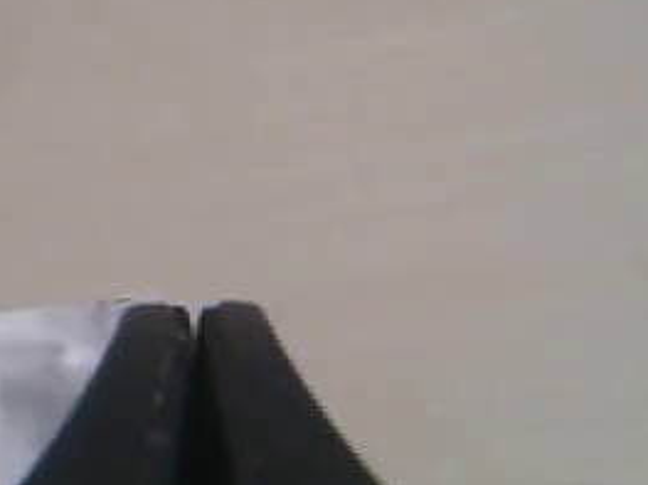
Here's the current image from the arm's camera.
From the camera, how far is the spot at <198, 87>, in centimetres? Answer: 54.6
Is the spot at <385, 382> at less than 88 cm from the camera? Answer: Yes.
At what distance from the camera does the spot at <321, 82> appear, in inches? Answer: 21.4
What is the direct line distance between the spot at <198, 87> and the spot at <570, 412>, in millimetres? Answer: 234
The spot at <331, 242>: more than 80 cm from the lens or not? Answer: No.
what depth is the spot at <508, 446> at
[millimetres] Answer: 384
